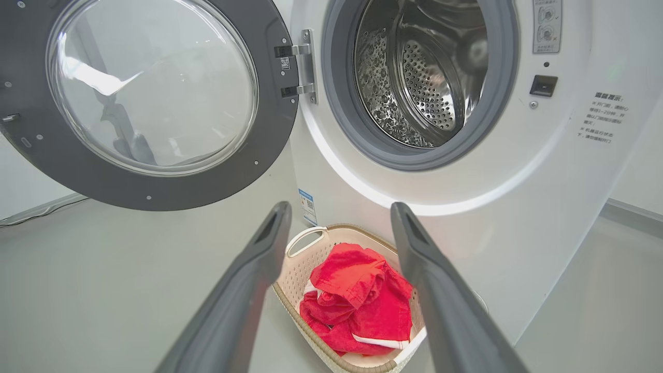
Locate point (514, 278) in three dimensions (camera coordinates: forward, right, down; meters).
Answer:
(0.373, 0.274, 0.107)

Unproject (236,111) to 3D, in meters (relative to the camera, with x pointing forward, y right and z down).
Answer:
(0.431, -0.160, -0.164)

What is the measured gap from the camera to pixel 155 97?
0.364 m

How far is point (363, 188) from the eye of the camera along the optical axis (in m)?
0.513

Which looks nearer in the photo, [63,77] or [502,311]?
[63,77]

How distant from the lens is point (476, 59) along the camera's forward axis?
1.961 ft

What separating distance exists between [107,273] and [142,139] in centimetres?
52.9

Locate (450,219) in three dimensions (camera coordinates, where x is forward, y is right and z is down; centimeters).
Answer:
(40.1, 19.0, 1.9)

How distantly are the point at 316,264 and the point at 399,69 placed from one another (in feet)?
1.957

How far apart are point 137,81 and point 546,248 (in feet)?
1.952

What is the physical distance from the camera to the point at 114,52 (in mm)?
322

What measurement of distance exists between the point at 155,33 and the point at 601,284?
3.268 ft

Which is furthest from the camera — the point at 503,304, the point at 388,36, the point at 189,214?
the point at 189,214

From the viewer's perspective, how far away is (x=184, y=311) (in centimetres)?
57.8

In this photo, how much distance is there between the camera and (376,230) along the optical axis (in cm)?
53.2

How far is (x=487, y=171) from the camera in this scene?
0.349m

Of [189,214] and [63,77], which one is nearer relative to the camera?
[63,77]

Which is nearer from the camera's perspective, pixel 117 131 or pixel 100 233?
pixel 117 131

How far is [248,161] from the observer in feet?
1.636

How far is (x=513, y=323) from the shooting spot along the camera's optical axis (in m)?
0.408

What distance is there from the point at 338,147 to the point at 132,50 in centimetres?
35.4

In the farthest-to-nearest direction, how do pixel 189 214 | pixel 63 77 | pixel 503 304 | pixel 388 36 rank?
pixel 189 214, pixel 388 36, pixel 503 304, pixel 63 77

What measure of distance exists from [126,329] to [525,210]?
2.558ft
